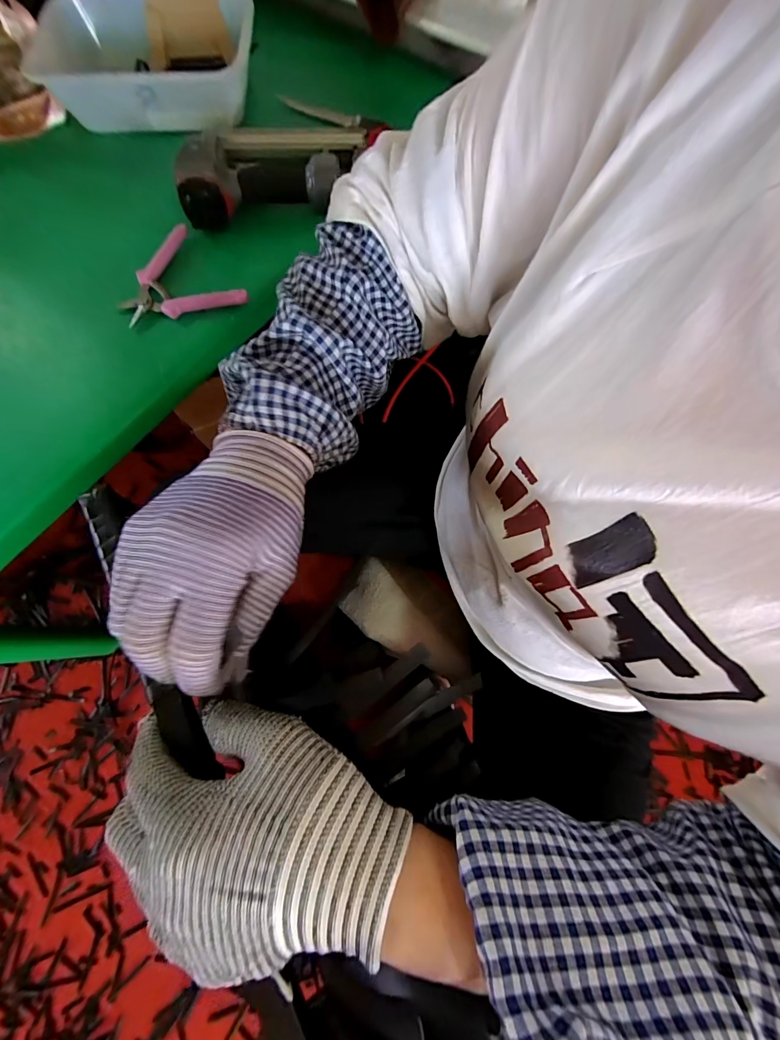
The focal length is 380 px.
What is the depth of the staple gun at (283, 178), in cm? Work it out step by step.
Opposite edges: (173, 171), (367, 144)
True size across the view ~ 24.8 cm
Size in the image = sqrt((367 - 173)**2 + (171 - 144)**2) = 196 px
Distance from the camera = focal length * true size / size in the image = 380 * 24.8 / 196 = 48.1 cm
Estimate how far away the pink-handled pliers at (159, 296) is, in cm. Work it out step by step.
Opposite edges: (119, 307), (248, 297)
True size across the view ~ 15.5 cm
Size in the image = sqrt((248 - 119)**2 + (307 - 297)**2) = 129 px
Distance from the camera = focal length * true size / size in the image = 380 * 15.5 / 129 = 45.7 cm
